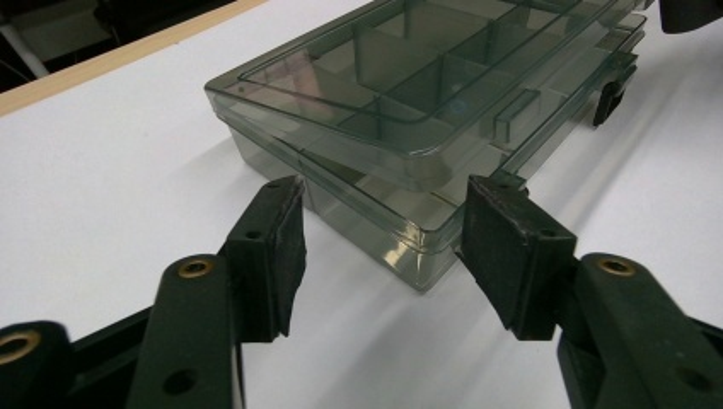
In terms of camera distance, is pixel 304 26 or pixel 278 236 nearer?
pixel 278 236

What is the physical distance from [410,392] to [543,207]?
10.3 cm

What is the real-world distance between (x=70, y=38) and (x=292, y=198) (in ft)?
5.24

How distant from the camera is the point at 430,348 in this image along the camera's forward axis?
131mm

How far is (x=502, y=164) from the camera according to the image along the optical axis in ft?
0.40

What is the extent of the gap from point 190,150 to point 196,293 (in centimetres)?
17.6

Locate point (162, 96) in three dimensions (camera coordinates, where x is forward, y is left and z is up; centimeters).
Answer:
(26.3, 14.2, 7.8)

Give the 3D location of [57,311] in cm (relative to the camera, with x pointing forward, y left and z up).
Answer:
(15.3, 12.7, -4.4)

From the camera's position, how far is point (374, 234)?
0.14 meters

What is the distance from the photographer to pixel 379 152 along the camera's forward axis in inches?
4.50

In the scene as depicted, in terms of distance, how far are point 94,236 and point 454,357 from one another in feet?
0.57

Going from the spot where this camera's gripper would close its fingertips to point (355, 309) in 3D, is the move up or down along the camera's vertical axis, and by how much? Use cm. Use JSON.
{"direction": "down", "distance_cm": 3.3}

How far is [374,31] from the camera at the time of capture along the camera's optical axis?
0.21m

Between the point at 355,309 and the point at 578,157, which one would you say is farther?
the point at 578,157

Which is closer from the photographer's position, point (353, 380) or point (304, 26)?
point (353, 380)

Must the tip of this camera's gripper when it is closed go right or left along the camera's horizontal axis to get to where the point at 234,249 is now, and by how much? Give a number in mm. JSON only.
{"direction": "left", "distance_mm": 35}

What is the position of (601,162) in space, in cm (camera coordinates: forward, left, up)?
(18.6, -12.1, 2.1)

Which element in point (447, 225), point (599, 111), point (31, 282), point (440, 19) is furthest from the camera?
point (440, 19)

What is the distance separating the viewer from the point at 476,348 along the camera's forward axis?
13.0cm

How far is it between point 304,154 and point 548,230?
0.312ft

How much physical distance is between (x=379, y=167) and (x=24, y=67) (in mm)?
1720

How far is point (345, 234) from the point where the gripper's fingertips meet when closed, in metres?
0.05

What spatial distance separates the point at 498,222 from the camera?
85 millimetres

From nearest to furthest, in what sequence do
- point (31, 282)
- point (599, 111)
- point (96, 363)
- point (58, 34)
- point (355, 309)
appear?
point (96, 363) < point (355, 309) < point (31, 282) < point (599, 111) < point (58, 34)

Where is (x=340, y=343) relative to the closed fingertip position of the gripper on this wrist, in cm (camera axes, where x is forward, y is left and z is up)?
(2.1, 1.7, -4.3)

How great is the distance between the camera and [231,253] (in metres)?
0.07

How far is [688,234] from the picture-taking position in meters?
0.15
